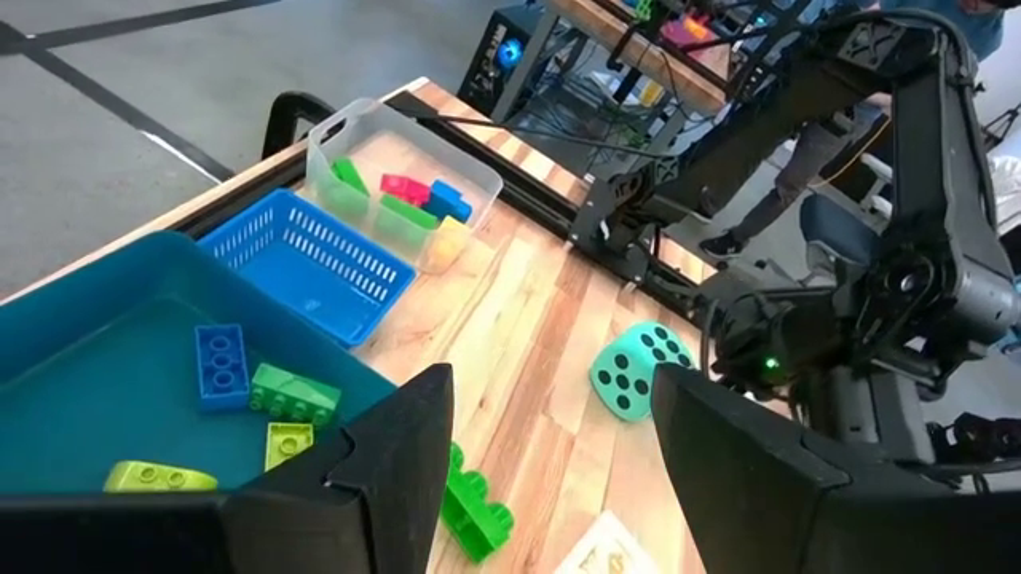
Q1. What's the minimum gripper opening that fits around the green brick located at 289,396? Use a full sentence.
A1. For the green brick located at 289,396, the width is 3.0 centimetres.

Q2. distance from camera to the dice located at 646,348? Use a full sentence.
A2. From the lens, the dice located at 646,348 is about 55.3 centimetres away.

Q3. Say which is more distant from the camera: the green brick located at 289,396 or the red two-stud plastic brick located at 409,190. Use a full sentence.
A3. Of the green brick located at 289,396 and the red two-stud plastic brick located at 409,190, the camera is farther from the red two-stud plastic brick.

